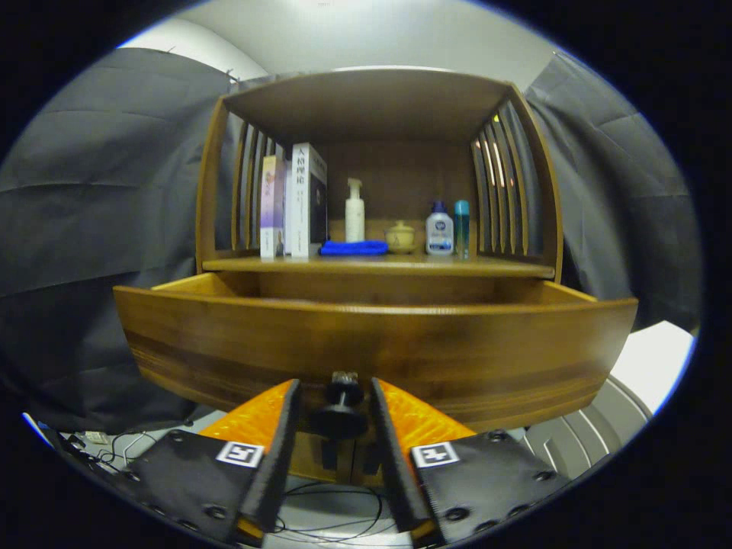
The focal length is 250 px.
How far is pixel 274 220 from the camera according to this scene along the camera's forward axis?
456 mm

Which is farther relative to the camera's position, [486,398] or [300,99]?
[300,99]

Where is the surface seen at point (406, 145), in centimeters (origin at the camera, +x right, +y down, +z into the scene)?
(12.2, -41.8, 61.3)

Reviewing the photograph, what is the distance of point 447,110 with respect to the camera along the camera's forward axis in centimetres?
41.1

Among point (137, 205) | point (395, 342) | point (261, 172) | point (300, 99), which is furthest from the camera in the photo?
point (137, 205)

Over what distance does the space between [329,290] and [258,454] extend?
40.9 cm

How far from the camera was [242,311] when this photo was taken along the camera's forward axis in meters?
0.148

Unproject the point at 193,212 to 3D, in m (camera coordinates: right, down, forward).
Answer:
(-0.663, -0.291, 0.778)

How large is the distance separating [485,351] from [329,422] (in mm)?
106

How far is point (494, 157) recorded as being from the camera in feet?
1.458

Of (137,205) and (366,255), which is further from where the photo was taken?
(137,205)

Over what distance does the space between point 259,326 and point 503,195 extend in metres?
0.530

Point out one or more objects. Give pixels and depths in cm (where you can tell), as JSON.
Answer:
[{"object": "brown wooden cabinet", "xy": [374, 99], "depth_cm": 38.9}, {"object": "pulled-out wooden drawer", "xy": [374, 343], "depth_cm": 14.3}, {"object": "small bottles", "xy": [438, 229], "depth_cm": 53.7}, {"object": "dark cloth wall", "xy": [84, 229]}, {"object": "round dark knob", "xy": [341, 412], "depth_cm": 11.7}, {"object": "pale ceiling", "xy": [374, 30]}]

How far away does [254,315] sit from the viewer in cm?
14.7

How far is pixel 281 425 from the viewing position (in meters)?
0.082

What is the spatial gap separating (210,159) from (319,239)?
0.306m

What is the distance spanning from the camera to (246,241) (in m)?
0.477

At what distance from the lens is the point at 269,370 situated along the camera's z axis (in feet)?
0.507
